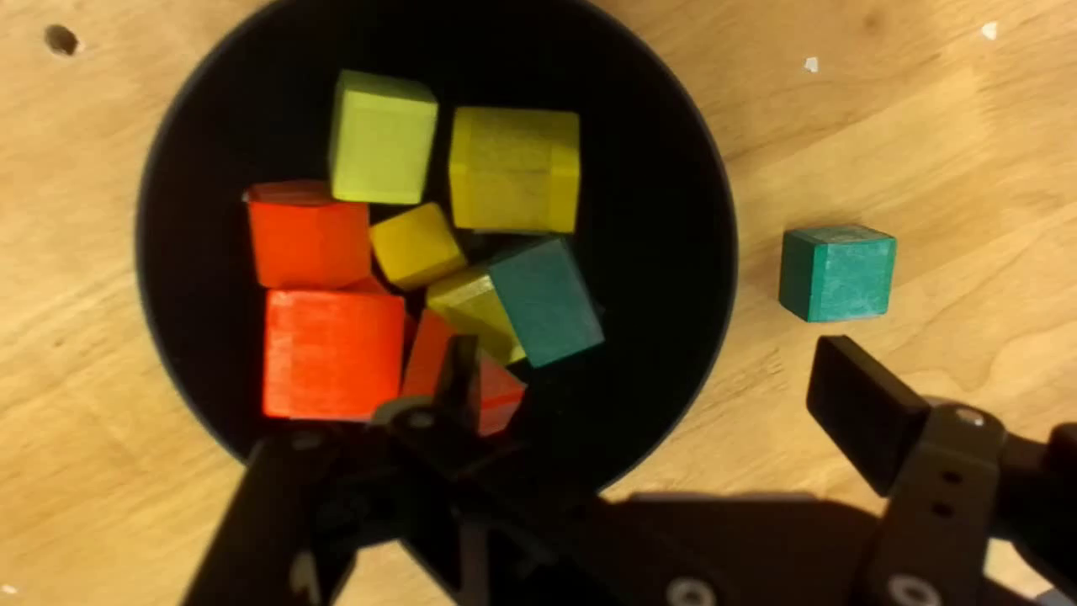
> If a detector's box for the pale yellow block near <384, 147> landed squarely on the green cube near <850, 276>, is the box displaced to the left or right of where it belongs?
right
> If the camera were pointing due north, would the green block near <548, 300> be west or east of the pale yellow block near <384, 147>?
east
> If the green block near <548, 300> were nudged slightly to the left from the camera's view, would the green block near <548, 300> and the green cube near <850, 276> end up closer together or further apart?
further apart
